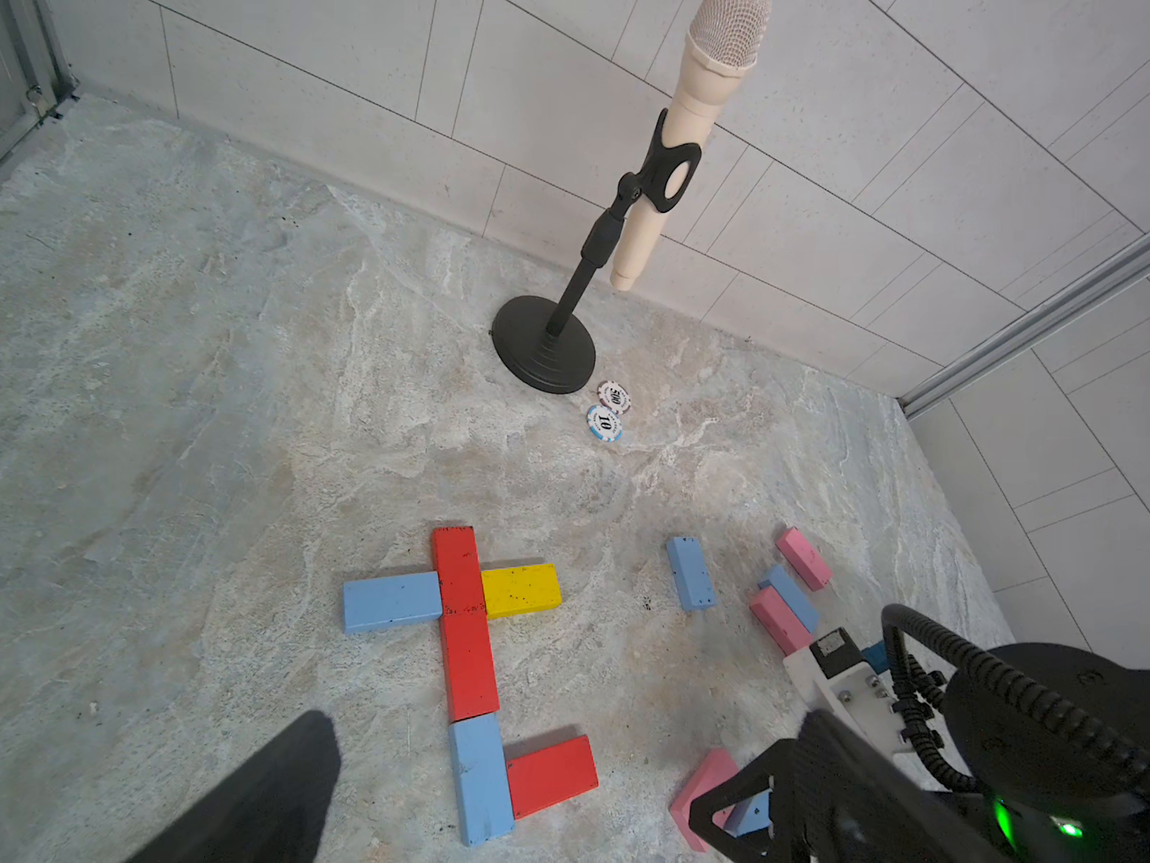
approx. length of the red block at (552, 774) (cm): 5.6
the light blue block at (686, 552) camera depth (cm): 44.1
the red block at (552, 774) distance from lens (cm): 30.6
real distance the light blue block at (686, 552) to the red block at (552, 774) (cm): 20.7
